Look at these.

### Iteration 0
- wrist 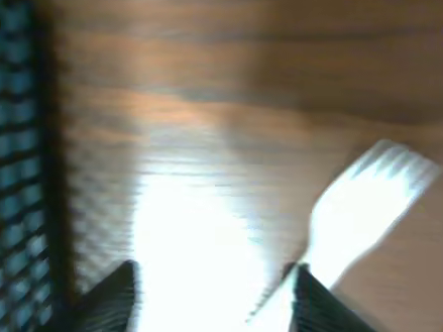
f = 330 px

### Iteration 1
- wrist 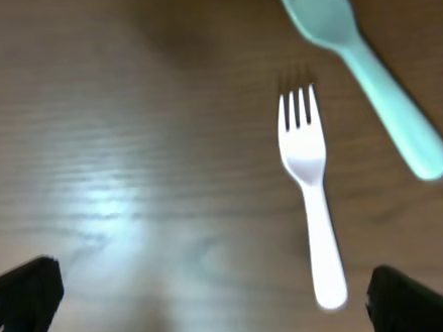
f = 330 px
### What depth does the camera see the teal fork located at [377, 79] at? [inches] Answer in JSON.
{"estimate_in": 6.8}

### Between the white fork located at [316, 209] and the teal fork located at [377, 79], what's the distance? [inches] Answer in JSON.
{"estimate_in": 3.2}

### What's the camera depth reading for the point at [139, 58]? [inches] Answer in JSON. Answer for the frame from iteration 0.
{"estimate_in": 5.8}

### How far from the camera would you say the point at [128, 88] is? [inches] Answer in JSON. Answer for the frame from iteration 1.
{"estimate_in": 6.6}

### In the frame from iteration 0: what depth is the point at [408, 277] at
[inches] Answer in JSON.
{"estimate_in": 6.2}

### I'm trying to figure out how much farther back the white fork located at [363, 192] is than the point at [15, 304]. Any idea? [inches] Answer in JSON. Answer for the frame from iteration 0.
{"estimate_in": 0.8}

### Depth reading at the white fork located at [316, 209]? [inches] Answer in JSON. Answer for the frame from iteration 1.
{"estimate_in": 8.0}

